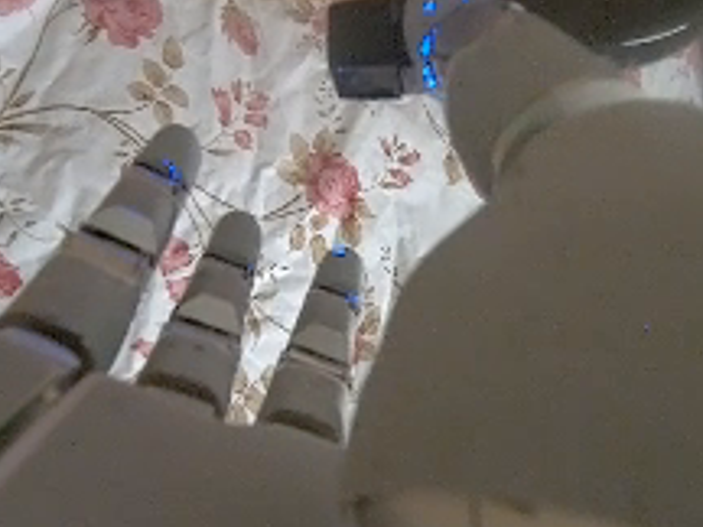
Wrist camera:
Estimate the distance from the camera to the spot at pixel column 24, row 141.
0.511 meters
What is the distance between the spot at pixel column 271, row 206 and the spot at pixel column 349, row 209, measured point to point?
0.075 meters
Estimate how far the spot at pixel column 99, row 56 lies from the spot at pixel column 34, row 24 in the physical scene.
0.047 meters
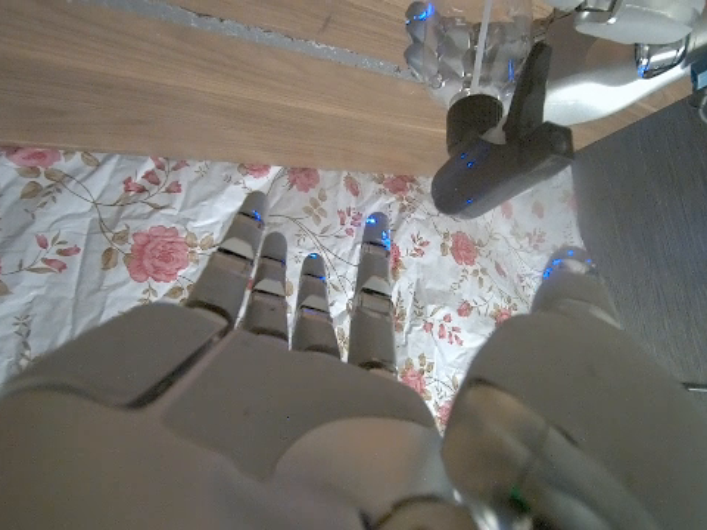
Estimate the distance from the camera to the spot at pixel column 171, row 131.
0.463 meters
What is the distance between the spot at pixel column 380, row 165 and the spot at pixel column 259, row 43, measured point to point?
0.355 meters
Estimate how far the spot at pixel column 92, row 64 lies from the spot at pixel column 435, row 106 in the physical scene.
0.416 meters
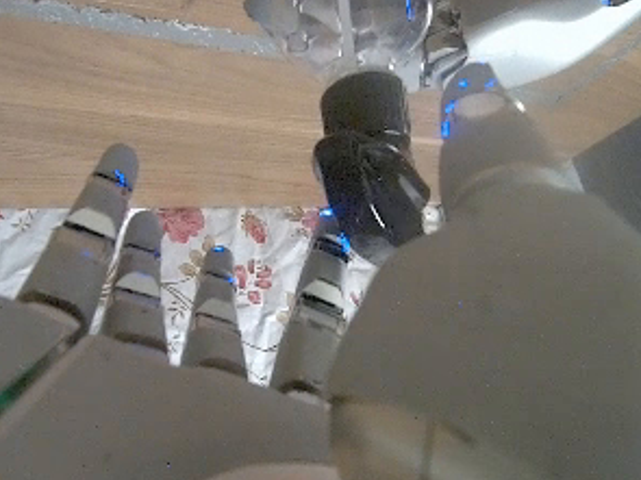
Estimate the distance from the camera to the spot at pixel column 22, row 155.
0.418 meters
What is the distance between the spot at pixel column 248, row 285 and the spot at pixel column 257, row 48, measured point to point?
0.276 meters
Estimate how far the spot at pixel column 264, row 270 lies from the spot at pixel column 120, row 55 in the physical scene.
0.309 meters
